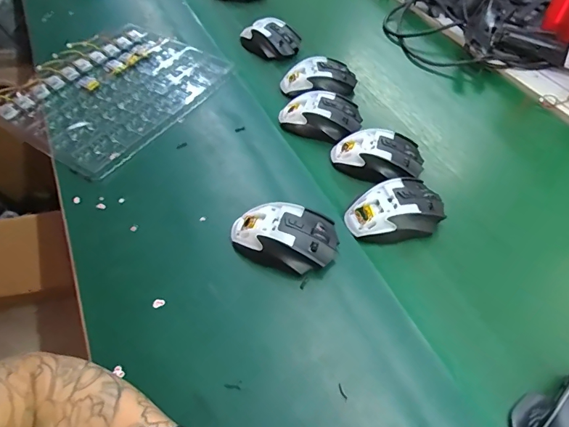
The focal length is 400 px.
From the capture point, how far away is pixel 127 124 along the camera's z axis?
0.582 meters

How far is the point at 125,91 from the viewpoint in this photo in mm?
640

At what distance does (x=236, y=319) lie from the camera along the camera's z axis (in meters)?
0.405

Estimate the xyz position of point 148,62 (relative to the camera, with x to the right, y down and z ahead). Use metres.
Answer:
(-0.230, -0.253, 0.692)

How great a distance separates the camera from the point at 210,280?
0.433 metres

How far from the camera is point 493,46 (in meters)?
0.680

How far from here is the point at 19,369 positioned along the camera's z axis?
1.023 feet

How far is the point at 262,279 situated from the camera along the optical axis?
0.432 m

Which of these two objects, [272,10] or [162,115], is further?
[272,10]

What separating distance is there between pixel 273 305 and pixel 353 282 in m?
0.090

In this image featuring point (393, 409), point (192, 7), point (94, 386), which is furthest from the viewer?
point (192, 7)

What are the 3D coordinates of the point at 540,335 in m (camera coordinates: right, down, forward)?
(0.513, 0.245, 0.804)

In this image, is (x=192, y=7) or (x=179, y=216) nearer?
(x=179, y=216)

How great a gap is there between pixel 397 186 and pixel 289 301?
0.609 feet

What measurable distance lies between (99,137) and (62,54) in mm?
224

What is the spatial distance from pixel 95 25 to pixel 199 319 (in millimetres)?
759

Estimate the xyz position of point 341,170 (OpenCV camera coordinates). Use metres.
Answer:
(0.077, -0.058, 0.552)

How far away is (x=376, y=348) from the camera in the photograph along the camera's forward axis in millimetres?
390

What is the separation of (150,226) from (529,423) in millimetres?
426

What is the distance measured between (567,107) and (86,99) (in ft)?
2.407

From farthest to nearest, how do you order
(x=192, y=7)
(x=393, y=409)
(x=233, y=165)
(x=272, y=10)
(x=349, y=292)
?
(x=272, y=10), (x=192, y=7), (x=233, y=165), (x=349, y=292), (x=393, y=409)

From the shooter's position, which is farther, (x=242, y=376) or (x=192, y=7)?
(x=192, y=7)

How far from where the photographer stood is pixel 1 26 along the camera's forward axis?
3.882 ft
